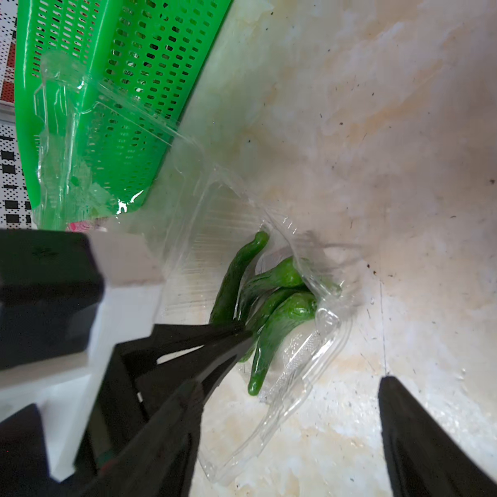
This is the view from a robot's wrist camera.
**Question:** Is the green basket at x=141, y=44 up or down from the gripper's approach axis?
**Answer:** Up.

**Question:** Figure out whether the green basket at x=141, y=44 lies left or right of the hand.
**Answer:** Left.

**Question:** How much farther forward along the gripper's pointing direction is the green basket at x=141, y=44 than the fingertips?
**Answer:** Approximately 19.3 cm.

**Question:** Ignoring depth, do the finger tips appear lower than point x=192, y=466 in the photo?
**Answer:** No.

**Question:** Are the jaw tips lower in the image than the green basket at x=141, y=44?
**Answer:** Yes.

